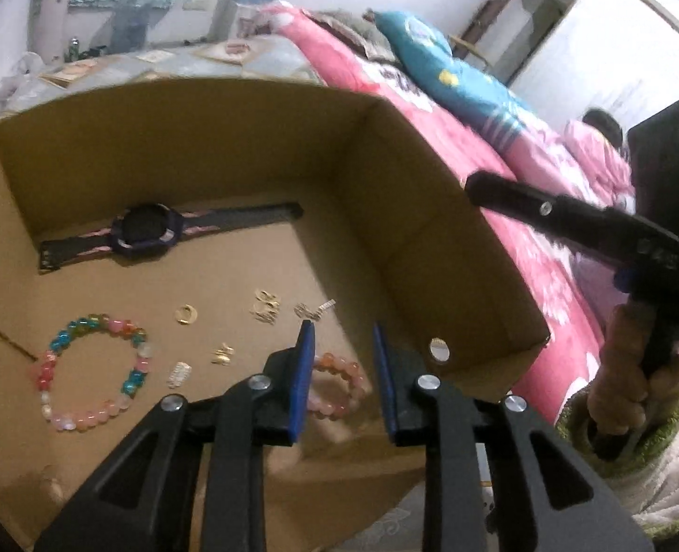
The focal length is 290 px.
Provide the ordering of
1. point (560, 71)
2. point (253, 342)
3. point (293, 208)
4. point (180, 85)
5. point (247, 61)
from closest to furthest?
point (180, 85) < point (253, 342) < point (293, 208) < point (247, 61) < point (560, 71)

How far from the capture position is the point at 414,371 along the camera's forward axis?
8.7 cm

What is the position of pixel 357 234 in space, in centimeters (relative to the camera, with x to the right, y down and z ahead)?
(1.7, -3.8, 26.7)

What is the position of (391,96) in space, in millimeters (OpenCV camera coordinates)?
(88, -304, 418)

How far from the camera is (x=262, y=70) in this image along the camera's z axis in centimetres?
35.7

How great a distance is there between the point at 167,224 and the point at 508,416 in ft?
0.729

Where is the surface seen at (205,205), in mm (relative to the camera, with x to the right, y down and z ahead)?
(-111, -57, 215)

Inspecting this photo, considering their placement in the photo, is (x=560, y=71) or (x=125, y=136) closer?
(x=125, y=136)

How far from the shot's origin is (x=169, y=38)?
3.860 ft

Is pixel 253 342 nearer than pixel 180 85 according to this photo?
No

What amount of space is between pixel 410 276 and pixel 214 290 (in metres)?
0.147

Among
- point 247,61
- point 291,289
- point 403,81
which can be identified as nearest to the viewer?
point 291,289

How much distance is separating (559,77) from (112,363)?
9.667ft

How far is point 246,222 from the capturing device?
22.4 cm

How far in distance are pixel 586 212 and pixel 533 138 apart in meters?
0.599

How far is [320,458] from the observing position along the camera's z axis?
15.6 centimetres

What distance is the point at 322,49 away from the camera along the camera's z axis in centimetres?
46.0

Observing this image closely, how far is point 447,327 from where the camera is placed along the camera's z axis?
0.202 m

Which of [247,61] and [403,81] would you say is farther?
[403,81]

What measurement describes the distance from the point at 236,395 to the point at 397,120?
0.208m

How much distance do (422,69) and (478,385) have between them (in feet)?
2.321

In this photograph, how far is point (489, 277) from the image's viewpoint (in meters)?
0.168

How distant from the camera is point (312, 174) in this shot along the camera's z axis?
0.254 metres
